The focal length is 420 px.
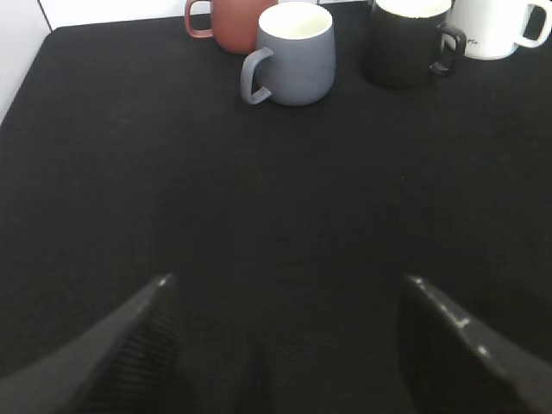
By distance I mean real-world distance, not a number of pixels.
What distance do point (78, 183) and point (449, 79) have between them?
41.1 centimetres

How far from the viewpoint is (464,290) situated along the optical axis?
30.9cm

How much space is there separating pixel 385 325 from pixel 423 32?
0.30 metres

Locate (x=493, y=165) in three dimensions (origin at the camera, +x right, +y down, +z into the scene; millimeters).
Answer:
(201, -25, 394)

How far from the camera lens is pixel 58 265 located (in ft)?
1.10

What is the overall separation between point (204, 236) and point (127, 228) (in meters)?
0.07

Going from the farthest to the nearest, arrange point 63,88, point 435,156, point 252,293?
1. point 63,88
2. point 435,156
3. point 252,293

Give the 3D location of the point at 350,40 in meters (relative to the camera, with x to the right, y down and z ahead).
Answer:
(0.097, -0.198, 0.554)

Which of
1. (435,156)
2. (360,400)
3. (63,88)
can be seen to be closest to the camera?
(360,400)

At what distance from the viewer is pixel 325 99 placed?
1.546 ft

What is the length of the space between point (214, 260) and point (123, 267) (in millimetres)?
70

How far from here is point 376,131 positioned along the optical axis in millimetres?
431

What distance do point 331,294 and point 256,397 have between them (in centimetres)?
8.7

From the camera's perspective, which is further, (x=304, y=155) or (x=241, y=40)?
(x=241, y=40)

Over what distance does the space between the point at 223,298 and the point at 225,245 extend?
47 millimetres

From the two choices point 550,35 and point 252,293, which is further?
point 550,35

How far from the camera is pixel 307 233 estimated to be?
348 mm

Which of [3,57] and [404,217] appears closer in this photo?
[404,217]

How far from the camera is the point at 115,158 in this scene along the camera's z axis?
16.44 inches

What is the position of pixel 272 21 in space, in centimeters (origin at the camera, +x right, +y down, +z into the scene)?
(-0.3, -17.9, 44.7)

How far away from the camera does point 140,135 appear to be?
1.442 feet

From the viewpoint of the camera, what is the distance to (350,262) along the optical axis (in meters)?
0.33

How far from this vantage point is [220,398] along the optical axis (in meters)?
0.27
